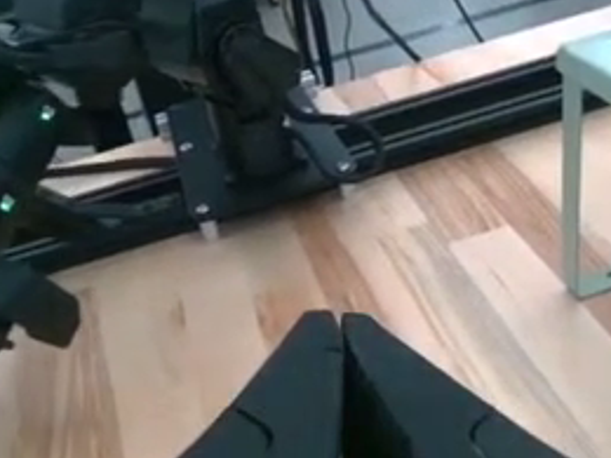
| camera range to the point at x=262, y=179 | 57 cm |
| measured distance the point at x=412, y=10 to the point at x=66, y=313 | 279 cm |
| which farther the point at x=8, y=15 or the point at x=109, y=308 | the point at x=109, y=308 |
